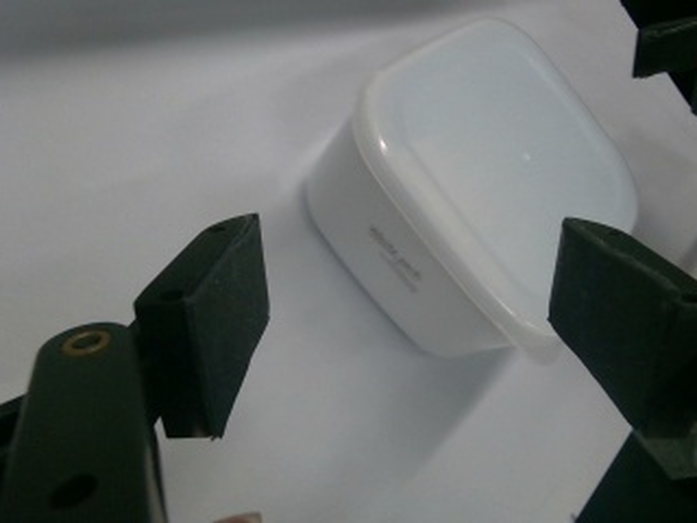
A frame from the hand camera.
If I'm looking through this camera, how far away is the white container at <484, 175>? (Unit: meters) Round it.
0.16 meters.

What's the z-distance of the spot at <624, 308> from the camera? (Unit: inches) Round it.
3 inches.

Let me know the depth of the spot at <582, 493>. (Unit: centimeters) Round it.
22 centimeters.

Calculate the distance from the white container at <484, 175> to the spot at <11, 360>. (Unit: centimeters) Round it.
16 centimeters.

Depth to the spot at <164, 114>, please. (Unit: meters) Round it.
0.19 meters.

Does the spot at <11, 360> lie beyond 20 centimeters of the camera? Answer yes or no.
No.

